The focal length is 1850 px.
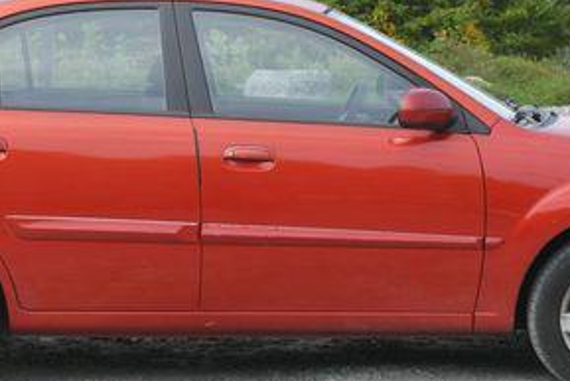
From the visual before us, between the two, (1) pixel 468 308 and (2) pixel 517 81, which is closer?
(1) pixel 468 308

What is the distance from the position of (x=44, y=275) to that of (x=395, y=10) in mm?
35276

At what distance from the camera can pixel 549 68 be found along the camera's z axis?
2520 cm

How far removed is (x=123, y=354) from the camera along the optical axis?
8.12 m

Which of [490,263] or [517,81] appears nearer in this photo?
[490,263]

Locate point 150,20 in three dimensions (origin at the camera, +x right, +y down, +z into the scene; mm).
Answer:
(-534, -675, 7328)

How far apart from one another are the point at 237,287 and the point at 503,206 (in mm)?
1075

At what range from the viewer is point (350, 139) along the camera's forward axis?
718 cm

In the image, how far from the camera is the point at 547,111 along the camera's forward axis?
7.87 meters

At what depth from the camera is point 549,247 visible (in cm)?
726

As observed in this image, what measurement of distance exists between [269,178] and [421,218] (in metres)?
0.61

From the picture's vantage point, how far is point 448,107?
715cm

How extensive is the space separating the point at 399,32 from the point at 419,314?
34671 millimetres

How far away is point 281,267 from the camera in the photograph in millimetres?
7155

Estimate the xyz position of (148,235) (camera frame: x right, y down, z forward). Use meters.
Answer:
(-0.52, 0.17, 7.10)

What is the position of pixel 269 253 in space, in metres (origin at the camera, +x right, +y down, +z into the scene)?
(-0.06, 0.24, 7.14)

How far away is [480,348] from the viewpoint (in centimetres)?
824

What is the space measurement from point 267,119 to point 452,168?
29.3 inches

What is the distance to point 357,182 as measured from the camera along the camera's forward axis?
7133 millimetres

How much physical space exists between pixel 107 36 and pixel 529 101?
47.9ft

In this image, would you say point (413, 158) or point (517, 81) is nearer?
point (413, 158)
